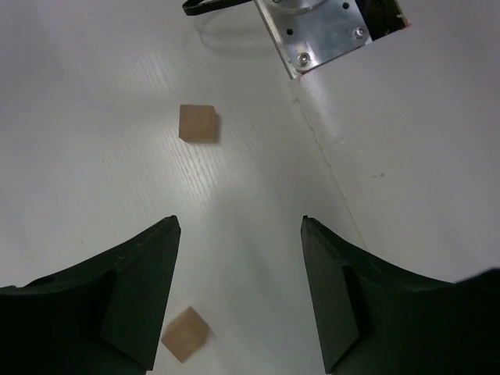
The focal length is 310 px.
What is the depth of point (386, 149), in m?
0.302
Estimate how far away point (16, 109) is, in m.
0.294
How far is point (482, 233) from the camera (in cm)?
30.5
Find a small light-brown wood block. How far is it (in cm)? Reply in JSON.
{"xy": [186, 333], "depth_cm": 27.3}
